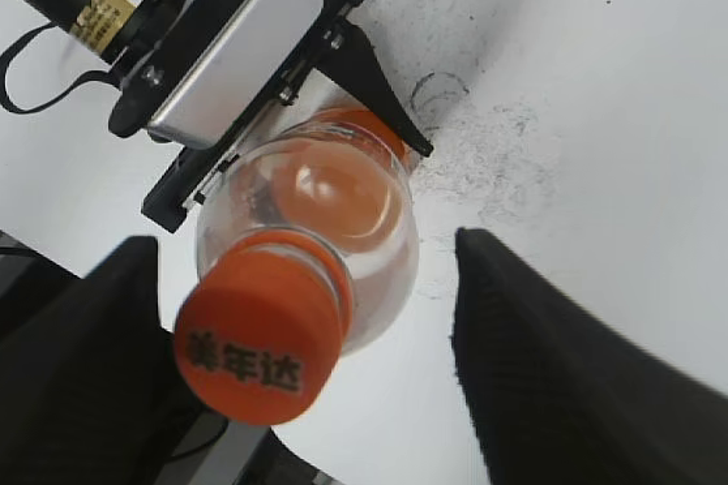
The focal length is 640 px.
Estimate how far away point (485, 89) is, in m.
0.331
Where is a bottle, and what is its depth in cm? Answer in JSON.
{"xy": [308, 236], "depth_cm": 12.1}
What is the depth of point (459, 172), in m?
0.338
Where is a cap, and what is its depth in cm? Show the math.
Pixel: (262, 325)
Edges: (212, 407), (321, 243)
Size in pixels = sqrt((321 - 212)^2 + (407 - 243)^2) = 197 px
Physical size: about 3.3 cm
Depth = focal length * physical size / size in pixels = 640 * 3.3 / 197 = 10.7 cm
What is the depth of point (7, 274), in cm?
81.5
